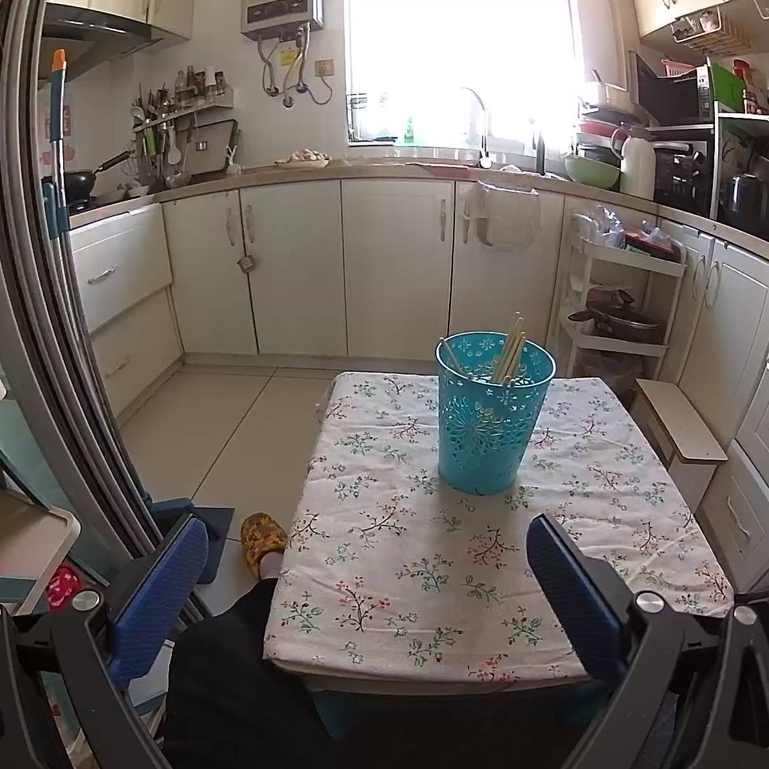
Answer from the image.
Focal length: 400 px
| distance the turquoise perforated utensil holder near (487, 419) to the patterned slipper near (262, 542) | 0.61 m |
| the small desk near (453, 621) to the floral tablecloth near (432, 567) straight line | 0.06 m |
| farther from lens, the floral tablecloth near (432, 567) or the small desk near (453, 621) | the floral tablecloth |
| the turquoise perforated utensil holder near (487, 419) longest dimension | 0.19 m |
